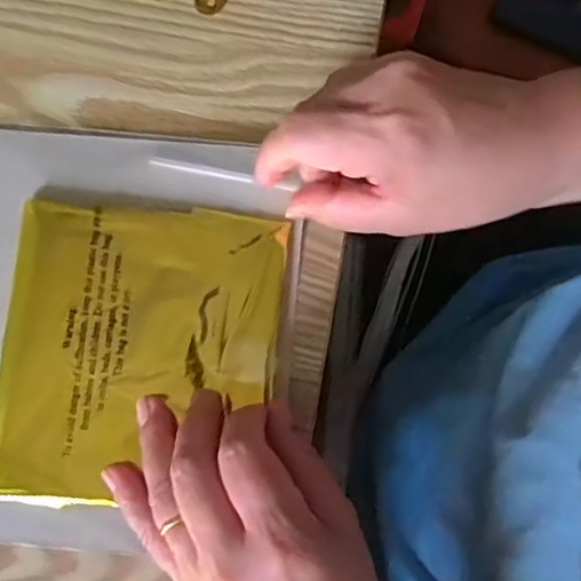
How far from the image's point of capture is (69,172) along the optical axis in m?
0.324

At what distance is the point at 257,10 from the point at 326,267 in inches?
5.62

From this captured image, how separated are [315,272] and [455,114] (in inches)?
4.07

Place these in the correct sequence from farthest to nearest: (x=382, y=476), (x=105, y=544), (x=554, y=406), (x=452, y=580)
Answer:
(x=382, y=476) → (x=452, y=580) → (x=554, y=406) → (x=105, y=544)

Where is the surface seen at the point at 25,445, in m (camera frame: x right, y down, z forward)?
(-0.120, 0.071, 0.297)

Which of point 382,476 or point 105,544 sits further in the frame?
point 382,476

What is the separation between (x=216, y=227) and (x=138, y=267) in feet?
0.135

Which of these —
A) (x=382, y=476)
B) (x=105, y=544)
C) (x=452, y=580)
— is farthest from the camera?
(x=382, y=476)

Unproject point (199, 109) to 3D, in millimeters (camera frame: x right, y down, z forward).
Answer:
(-46, -92, 338)

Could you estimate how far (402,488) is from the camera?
40.4 cm

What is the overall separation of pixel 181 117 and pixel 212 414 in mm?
155

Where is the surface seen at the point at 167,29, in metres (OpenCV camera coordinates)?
(-0.064, -0.136, 0.348)

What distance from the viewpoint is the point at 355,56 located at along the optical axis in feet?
1.129

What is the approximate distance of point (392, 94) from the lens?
0.247 m

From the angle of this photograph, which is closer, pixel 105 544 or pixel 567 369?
pixel 105 544

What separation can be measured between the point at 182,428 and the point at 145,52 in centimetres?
19.7

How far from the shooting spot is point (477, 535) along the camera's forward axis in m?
0.345

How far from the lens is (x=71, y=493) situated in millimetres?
294

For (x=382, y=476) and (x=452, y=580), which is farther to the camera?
(x=382, y=476)

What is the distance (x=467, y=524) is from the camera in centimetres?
35.5

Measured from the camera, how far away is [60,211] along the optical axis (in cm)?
31.3

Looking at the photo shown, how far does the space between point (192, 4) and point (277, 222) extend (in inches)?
5.13

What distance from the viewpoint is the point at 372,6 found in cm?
35.2
